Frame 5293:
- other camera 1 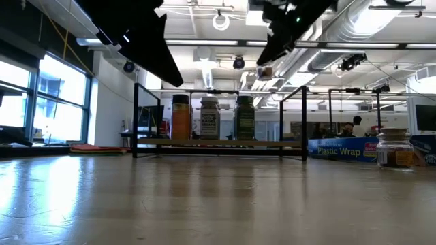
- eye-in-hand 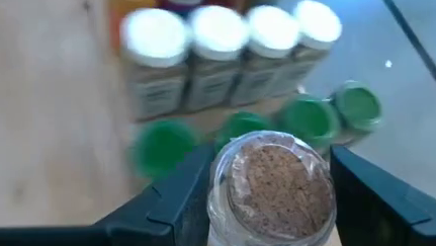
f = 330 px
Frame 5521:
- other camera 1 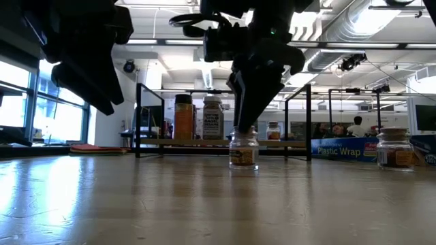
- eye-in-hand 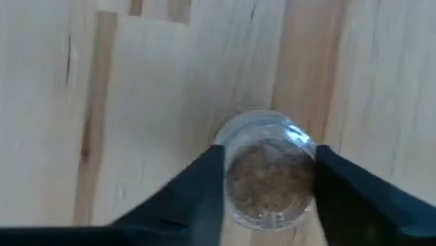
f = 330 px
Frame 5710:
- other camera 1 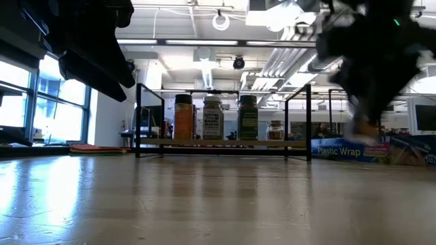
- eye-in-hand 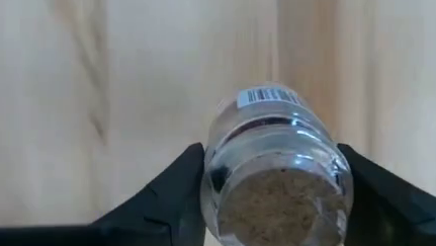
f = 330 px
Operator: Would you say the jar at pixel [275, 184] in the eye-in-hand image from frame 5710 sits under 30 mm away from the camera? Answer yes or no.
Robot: No
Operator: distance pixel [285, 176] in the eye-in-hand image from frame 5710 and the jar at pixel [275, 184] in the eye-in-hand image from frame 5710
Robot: Approximately 3 mm
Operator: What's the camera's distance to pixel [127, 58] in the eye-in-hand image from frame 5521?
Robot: Approximately 155 mm
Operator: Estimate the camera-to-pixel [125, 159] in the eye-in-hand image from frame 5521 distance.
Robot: Approximately 162 mm
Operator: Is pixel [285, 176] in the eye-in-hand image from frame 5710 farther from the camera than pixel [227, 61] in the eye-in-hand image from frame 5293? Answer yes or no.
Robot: No
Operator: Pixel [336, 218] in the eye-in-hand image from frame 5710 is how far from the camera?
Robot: Approximately 74 mm
